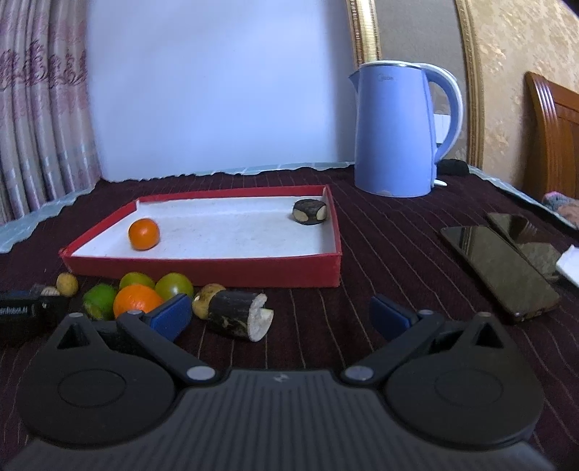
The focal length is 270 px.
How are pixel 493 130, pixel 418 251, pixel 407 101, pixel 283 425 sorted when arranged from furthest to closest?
pixel 493 130
pixel 407 101
pixel 418 251
pixel 283 425

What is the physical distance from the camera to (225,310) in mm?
169

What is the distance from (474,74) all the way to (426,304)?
2.655 feet

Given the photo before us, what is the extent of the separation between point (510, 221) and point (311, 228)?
297mm

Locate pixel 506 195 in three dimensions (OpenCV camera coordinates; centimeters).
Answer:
(45.3, -7.0, 39.5)

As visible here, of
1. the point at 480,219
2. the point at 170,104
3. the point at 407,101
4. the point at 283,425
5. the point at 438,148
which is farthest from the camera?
the point at 170,104

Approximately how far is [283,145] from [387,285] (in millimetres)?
794

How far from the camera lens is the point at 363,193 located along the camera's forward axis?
0.448 meters

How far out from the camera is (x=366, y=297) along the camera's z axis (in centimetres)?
20.8

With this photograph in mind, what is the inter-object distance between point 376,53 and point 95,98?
124.7cm

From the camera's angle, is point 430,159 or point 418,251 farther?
point 430,159

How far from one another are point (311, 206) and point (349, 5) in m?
0.711

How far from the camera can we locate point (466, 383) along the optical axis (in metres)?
0.044

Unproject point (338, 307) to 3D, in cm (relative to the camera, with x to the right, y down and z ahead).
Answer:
(4.5, 6.1, 20.2)

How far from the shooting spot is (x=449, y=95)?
0.353 meters

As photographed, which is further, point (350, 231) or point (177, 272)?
point (350, 231)

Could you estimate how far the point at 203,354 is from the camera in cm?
16.7

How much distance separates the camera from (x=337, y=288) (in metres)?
0.224

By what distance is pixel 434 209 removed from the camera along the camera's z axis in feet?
1.179

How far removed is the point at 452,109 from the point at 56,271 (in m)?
0.668

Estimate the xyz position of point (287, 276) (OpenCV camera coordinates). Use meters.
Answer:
(0.006, 0.039, 0.222)

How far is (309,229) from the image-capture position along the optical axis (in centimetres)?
32.9

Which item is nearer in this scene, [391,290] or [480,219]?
[391,290]
